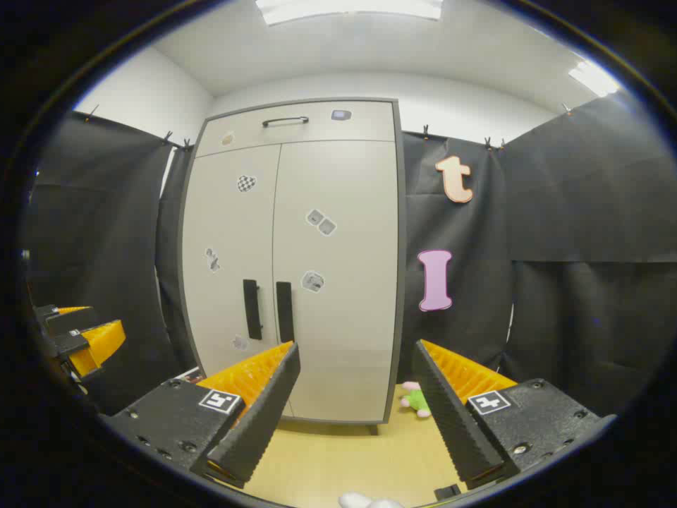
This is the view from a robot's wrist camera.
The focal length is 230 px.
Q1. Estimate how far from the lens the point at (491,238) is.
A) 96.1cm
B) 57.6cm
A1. A)

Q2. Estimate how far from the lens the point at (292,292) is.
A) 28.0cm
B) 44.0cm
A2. B)

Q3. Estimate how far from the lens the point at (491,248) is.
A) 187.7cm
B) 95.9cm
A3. B)

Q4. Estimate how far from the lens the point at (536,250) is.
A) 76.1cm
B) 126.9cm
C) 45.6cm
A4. A)

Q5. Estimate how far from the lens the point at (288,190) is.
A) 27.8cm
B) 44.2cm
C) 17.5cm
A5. B)

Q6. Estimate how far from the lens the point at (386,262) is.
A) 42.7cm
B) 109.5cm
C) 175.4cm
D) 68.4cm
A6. A)

